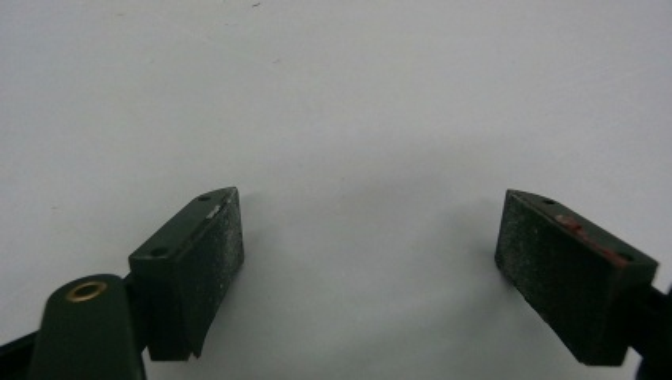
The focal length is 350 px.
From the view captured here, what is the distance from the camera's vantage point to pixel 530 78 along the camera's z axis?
14.4 cm

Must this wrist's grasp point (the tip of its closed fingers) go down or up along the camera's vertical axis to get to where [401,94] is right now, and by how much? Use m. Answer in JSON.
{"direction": "up", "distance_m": 0.047}

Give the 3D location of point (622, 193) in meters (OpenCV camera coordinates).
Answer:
(0.099, 0.001, 0.118)

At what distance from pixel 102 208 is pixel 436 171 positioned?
0.393 ft

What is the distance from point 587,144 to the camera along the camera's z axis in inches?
5.04

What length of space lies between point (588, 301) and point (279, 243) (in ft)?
0.275

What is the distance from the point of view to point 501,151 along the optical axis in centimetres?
12.8

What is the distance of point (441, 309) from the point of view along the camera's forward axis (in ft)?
0.346

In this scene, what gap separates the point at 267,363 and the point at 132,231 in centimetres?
6.4

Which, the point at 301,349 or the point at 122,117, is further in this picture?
the point at 122,117

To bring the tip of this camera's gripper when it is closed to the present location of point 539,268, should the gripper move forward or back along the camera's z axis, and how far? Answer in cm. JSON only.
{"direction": "back", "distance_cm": 3.5}

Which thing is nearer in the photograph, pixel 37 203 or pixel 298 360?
pixel 298 360

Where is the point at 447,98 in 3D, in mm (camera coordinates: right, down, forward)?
(45, -37, 139)

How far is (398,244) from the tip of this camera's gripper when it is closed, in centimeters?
1.5

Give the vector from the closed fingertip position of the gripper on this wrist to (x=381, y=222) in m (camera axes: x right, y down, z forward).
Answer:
(0.006, 0.004, 0.004)

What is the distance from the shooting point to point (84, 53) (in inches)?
6.06

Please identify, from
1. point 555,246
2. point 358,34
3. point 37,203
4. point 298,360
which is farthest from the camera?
point 358,34

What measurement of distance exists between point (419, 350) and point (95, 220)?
0.378 ft

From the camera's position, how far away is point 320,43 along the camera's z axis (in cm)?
15.5

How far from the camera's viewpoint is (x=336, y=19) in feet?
0.533

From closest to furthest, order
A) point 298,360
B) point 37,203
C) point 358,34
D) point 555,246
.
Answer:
point 555,246
point 298,360
point 37,203
point 358,34

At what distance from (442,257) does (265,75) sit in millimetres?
102

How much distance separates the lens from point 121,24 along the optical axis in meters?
0.162

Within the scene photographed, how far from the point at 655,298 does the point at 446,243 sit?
5.8cm

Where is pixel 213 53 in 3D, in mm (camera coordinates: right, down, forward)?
(-55, -61, 153)

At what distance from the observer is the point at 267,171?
0.413 ft

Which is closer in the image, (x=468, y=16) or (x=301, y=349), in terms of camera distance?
(x=301, y=349)
